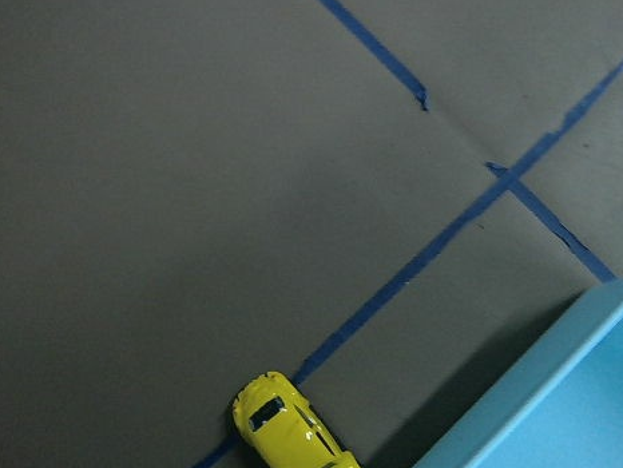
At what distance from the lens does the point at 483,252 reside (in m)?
0.43

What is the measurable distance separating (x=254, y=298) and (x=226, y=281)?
0.02 meters

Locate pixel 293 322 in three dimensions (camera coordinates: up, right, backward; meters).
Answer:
(-0.062, -0.013, -0.430)

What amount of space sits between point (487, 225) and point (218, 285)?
194mm

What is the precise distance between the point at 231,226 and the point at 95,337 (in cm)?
12.2

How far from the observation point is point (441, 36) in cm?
45.4

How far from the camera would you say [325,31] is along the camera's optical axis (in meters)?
0.46

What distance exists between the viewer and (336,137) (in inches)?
17.56

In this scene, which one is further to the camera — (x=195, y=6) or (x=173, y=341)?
(x=195, y=6)

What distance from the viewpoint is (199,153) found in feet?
1.47

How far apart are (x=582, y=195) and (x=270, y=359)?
0.25 meters

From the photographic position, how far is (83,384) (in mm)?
427

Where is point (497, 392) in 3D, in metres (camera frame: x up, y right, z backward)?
(-0.101, 0.119, -0.391)

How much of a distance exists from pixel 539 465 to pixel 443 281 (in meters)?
0.14

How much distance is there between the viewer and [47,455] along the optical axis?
0.42 m

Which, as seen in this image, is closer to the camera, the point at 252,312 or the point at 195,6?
the point at 252,312

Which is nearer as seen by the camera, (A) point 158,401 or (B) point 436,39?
(A) point 158,401

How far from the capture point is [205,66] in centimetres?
45.5

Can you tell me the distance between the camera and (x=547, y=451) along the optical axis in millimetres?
411

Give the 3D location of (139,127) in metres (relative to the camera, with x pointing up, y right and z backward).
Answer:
(0.077, -0.125, -0.450)

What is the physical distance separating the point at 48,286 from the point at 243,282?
0.14 meters
